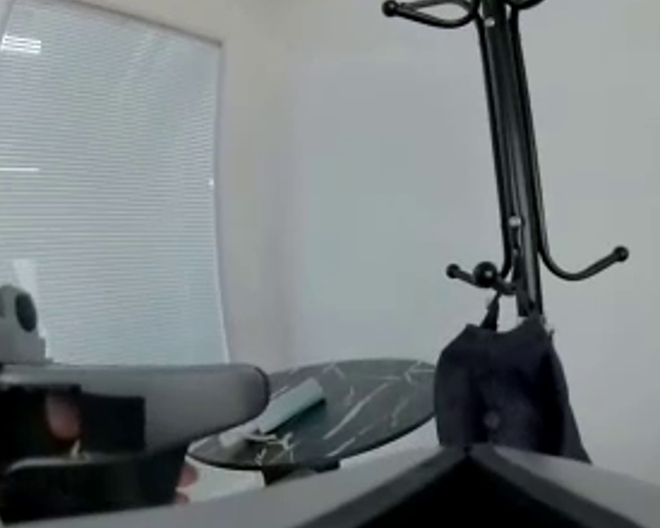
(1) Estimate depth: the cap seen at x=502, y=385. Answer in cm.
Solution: about 29 cm
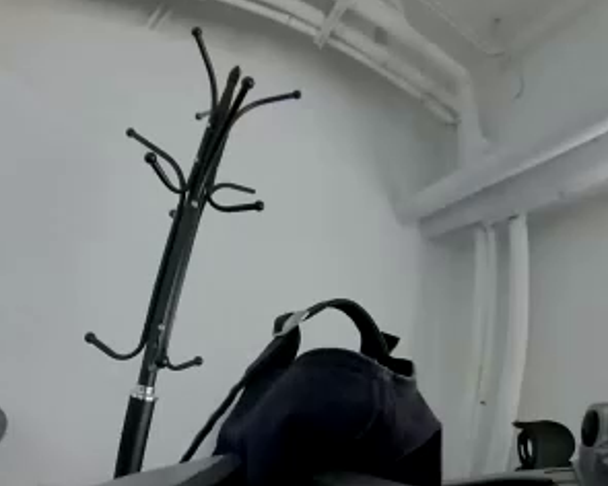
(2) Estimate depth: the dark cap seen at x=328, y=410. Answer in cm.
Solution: about 9 cm
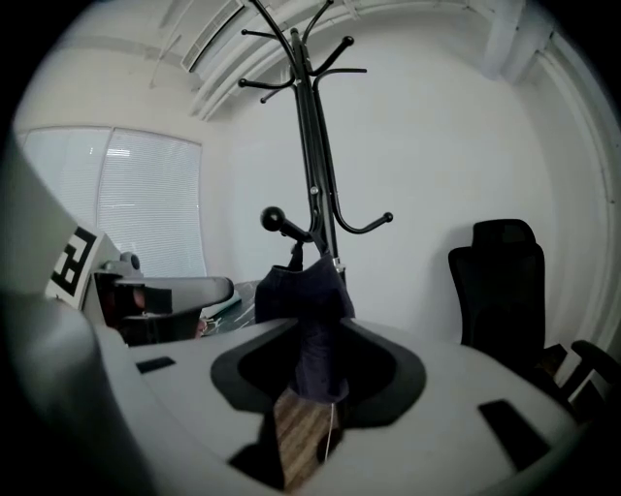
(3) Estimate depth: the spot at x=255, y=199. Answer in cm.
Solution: about 125 cm
